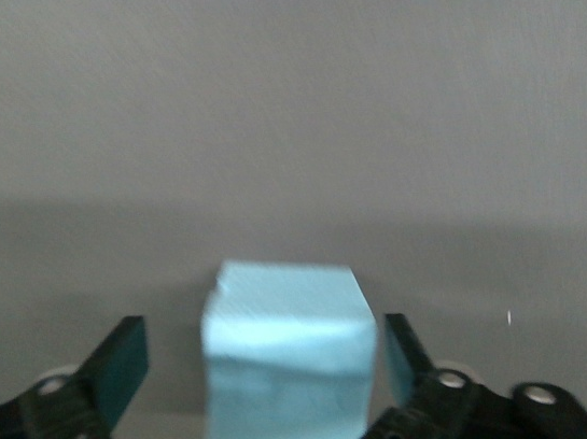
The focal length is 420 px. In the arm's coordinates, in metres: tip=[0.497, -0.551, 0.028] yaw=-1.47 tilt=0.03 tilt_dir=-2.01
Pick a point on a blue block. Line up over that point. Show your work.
Blue block: pixel (288, 348)
Where the gripper would land: (266, 343)
Gap right in the picture ≈ 0.009 m
Gap up in the picture ≈ 0.009 m
Picture right, in the arm's axes = (cos(yaw), sin(yaw)) = (cos(-1.47), sin(-1.47)) = (0.101, -0.995)
Picture up, in the arm's axes = (-sin(yaw), cos(yaw)) = (0.995, 0.101)
Move = gap right × picture right + gap up × picture up = 0.009 × (0.101, -0.995) + 0.009 × (0.995, 0.101) = (0.010, -0.008) m
Goal = tip + move = (0.497, -0.551) + (0.010, -0.008) = (0.507, -0.559) m
Length of the move = √(0.010² + (-0.008)²) = 0.013 m
Lined up already (within 0.02 m)? 0.013 < 0.02, so yes
